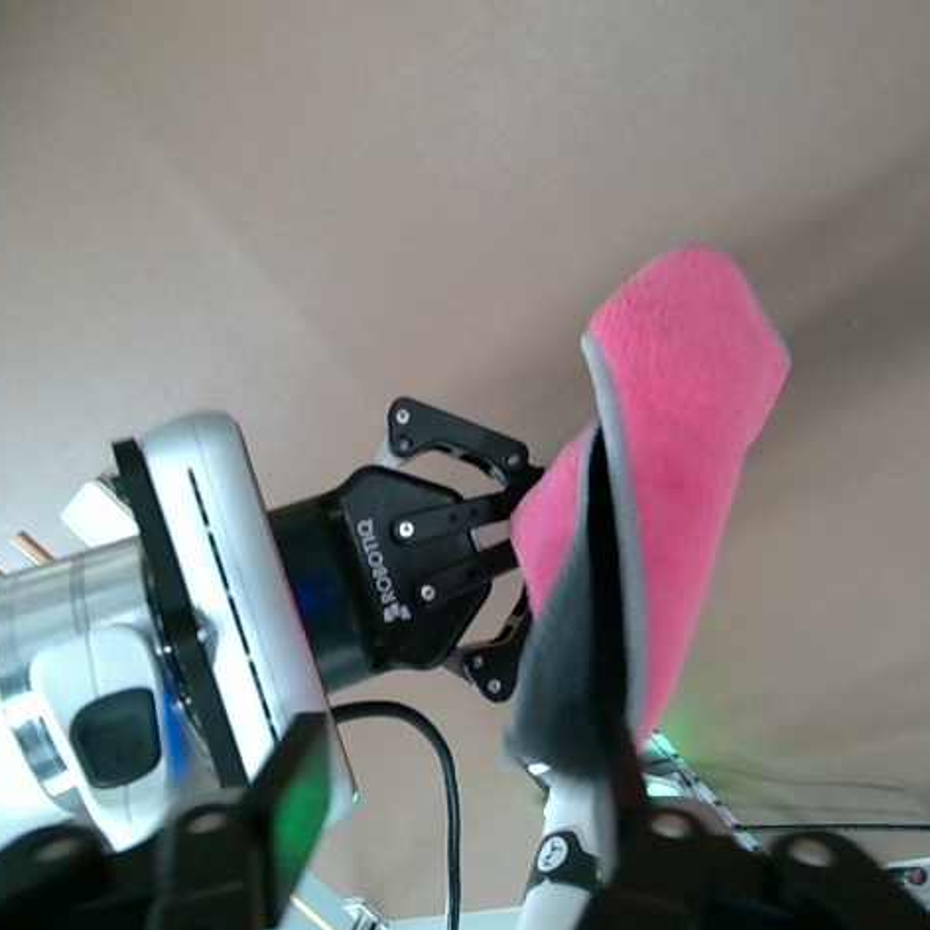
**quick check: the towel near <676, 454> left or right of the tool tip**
In this image, the towel near <676, 454> sits on the gripper's right.

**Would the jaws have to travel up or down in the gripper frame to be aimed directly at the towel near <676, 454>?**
In the gripper's frame, pointing straight at the towel near <676, 454> requires the gripper to move up.

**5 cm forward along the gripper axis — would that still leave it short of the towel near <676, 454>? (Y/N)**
N

